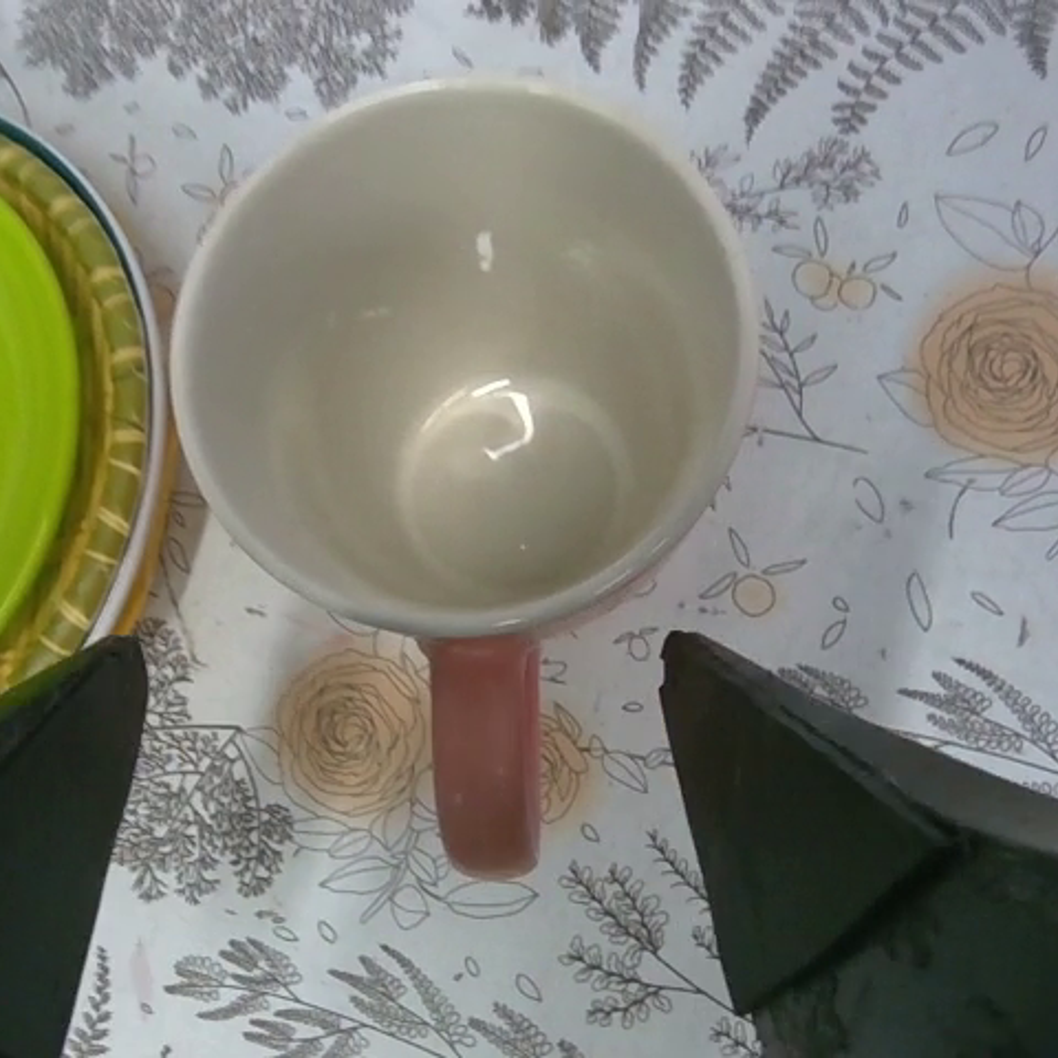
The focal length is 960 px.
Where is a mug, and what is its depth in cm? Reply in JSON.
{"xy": [490, 186], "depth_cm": 15.4}
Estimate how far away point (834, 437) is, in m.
0.22
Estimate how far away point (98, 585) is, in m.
0.21
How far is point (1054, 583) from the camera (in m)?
0.20
